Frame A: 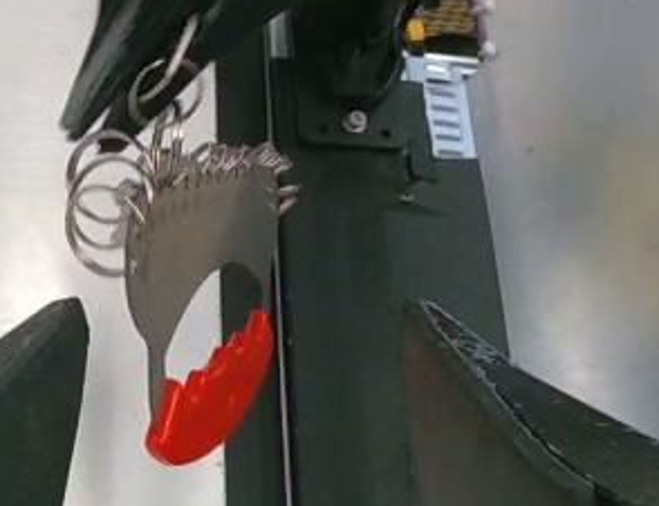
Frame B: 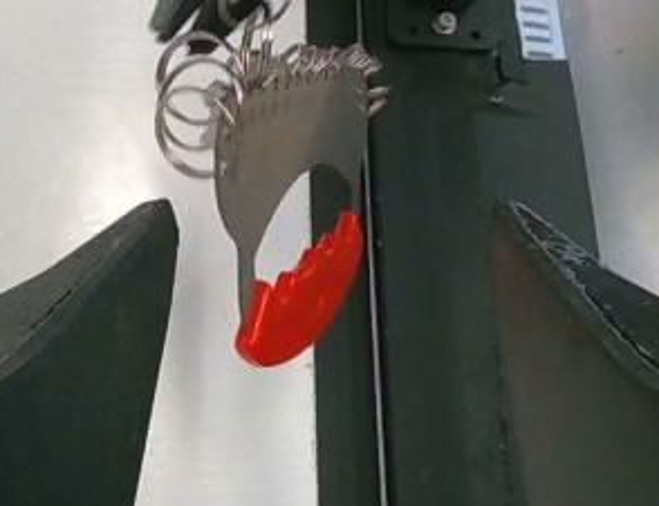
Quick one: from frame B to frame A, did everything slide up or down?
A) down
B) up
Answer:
A) down
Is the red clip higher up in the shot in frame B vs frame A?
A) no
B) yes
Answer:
B) yes
